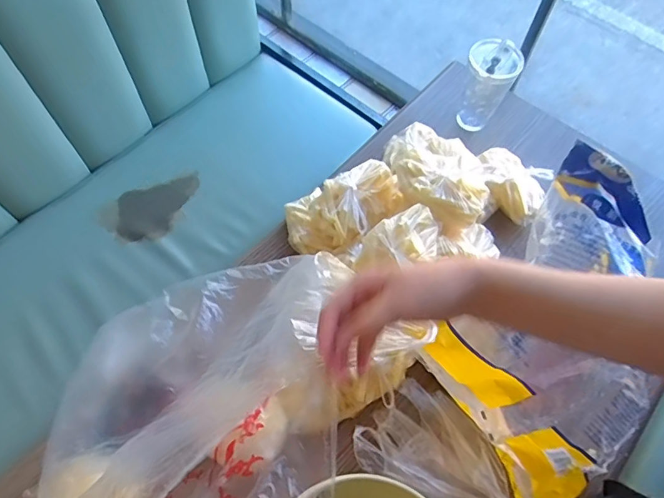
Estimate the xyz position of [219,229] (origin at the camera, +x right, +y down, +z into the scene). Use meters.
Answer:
(-0.259, -0.046, 1.114)

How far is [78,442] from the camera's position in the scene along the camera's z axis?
0.500m

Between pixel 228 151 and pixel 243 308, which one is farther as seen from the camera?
pixel 228 151

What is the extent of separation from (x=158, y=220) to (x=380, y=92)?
67.4cm

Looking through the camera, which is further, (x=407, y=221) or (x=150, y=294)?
(x=150, y=294)

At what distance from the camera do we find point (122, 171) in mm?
1210

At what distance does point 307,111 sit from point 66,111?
1.926 feet

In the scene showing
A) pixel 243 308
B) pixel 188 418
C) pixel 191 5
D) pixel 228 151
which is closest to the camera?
pixel 188 418

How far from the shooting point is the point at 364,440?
57.0 cm

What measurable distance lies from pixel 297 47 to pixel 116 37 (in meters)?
0.525

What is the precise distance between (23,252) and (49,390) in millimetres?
327

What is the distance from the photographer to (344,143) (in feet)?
4.052

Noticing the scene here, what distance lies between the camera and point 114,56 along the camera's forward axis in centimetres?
105.8

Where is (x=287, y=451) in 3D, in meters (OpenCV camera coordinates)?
(-0.054, 0.247, 0.590)

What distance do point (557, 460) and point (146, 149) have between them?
1.130 metres

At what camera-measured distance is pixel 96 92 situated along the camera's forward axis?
1079mm

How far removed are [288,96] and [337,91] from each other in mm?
138

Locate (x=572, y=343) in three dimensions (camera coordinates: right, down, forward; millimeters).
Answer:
(187, 74, 379)

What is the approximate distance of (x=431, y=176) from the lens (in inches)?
25.50

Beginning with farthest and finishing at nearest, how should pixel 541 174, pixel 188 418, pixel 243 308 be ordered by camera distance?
pixel 541 174, pixel 243 308, pixel 188 418

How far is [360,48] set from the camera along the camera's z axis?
6.715ft

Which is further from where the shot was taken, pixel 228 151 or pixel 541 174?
pixel 228 151

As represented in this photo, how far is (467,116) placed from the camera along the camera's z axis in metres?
0.876
